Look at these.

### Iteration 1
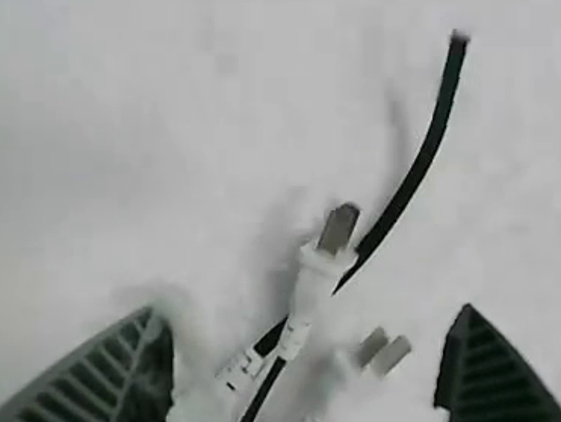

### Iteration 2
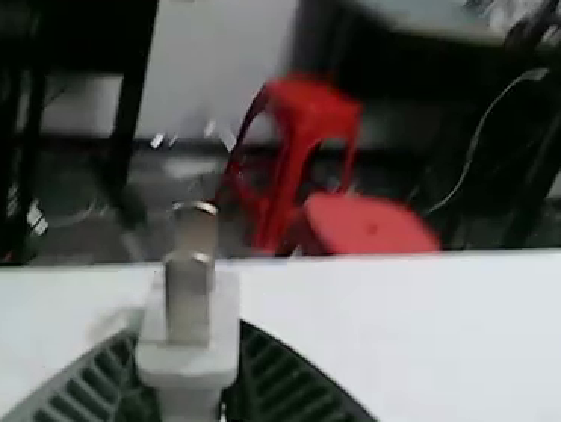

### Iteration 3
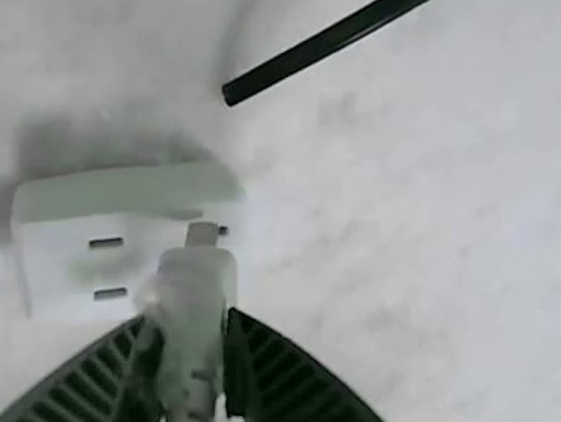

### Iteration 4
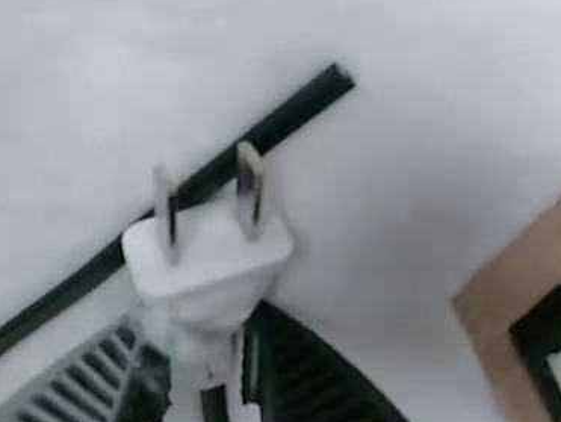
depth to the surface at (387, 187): 11.5 centimeters
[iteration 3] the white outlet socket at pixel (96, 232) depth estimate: 14.1 centimeters
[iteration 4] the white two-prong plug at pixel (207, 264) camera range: 10.7 centimeters
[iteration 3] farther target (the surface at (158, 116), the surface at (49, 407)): the surface at (158, 116)
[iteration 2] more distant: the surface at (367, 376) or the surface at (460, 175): the surface at (460, 175)
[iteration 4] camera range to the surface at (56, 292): 12.5 centimeters
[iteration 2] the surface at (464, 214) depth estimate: 192.0 centimeters
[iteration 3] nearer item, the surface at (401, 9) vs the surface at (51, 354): the surface at (401, 9)
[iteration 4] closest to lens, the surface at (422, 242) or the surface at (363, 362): the surface at (422, 242)
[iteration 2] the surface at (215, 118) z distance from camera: 188.1 centimeters
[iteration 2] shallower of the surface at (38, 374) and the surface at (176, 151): the surface at (38, 374)
